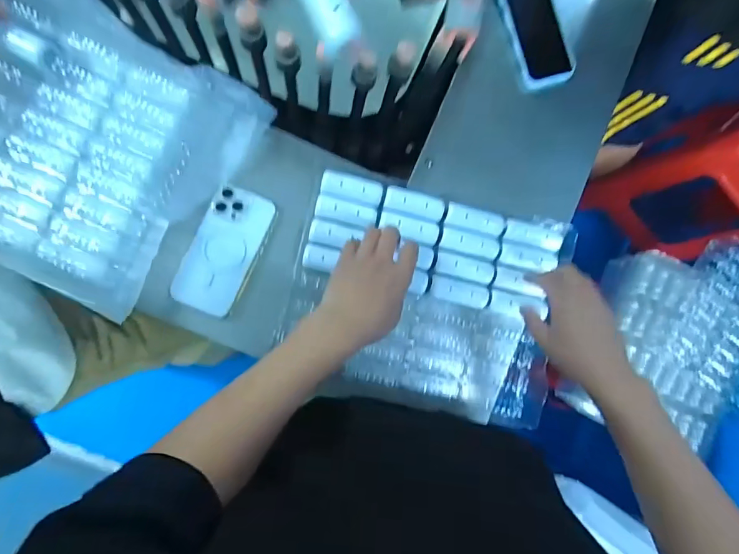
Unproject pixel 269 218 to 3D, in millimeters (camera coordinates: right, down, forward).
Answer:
(-130, -77, 561)

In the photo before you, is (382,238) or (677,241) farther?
(677,241)

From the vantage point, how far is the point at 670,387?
883 millimetres

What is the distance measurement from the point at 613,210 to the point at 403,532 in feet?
4.292

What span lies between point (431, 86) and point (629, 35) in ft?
1.093

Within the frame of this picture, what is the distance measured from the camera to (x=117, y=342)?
0.615 metres

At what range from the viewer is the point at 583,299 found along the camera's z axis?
456mm

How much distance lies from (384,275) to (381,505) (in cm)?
30.2

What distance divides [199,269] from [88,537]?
1.081 feet

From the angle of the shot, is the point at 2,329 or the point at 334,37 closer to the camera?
the point at 334,37

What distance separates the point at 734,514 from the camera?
0.335 m

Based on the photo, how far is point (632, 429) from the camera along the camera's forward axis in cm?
39.3

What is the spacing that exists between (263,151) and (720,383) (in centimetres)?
97.1

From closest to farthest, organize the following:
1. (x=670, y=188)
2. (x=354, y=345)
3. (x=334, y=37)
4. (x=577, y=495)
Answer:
(x=334, y=37)
(x=354, y=345)
(x=577, y=495)
(x=670, y=188)

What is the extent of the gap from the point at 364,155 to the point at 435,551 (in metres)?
0.530

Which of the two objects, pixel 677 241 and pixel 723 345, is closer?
pixel 723 345

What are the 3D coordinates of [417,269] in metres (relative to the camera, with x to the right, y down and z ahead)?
(0.062, -0.010, 0.548)

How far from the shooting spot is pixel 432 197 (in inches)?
21.54

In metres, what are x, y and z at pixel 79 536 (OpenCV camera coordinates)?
(-0.175, 0.157, 0.259)

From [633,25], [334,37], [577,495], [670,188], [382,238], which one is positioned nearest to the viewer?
[334,37]

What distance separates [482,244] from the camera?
55.7cm

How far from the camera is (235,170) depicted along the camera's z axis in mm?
557

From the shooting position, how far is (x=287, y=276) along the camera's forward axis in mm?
562
